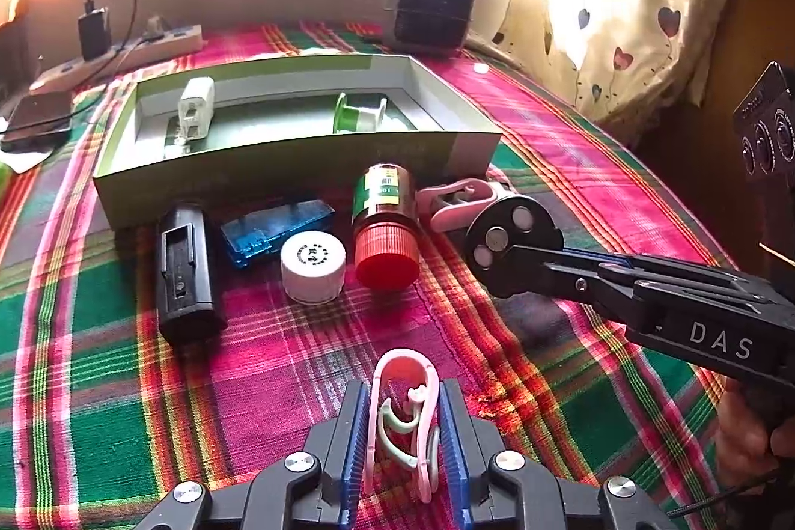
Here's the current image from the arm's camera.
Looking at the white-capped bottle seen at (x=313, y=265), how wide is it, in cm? approximately 2.7 cm
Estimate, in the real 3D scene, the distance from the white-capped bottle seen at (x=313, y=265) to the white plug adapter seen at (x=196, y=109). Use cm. approximately 15.7 cm
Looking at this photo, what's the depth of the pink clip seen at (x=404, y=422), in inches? approximately 4.8 in
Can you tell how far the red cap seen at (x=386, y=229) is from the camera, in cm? approximately 15.1 cm
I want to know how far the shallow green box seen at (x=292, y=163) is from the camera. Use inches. approximately 7.0 in
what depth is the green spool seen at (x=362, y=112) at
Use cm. approximately 22.5 cm
